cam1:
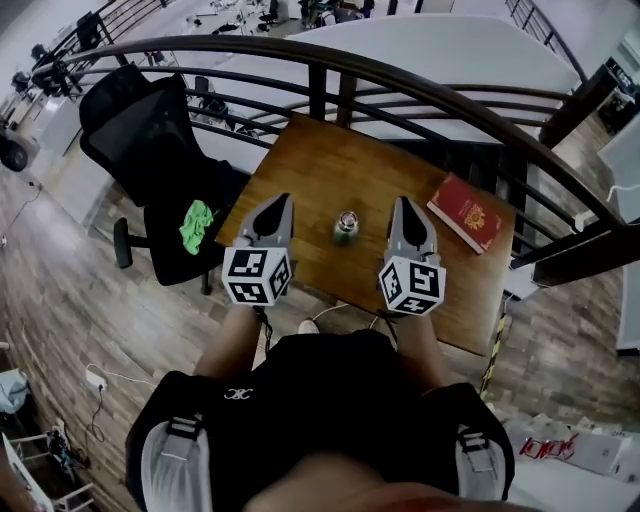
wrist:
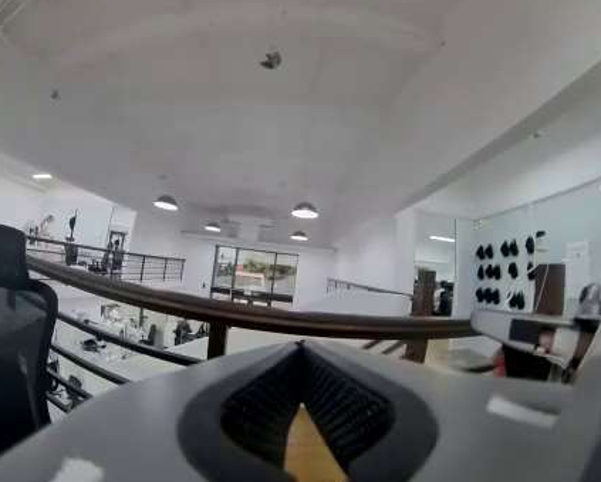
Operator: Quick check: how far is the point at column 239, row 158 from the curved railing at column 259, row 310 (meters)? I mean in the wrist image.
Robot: 3.80 m
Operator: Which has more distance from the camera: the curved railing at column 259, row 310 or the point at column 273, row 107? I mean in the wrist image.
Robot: The point at column 273, row 107
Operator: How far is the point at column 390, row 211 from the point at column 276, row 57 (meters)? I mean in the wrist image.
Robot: 2.53 m
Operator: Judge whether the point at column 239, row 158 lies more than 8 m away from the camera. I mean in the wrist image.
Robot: No
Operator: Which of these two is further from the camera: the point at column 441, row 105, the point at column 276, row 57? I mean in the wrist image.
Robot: The point at column 441, row 105
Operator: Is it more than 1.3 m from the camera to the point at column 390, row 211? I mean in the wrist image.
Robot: Yes
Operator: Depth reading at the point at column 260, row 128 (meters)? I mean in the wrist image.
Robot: 3.13 m
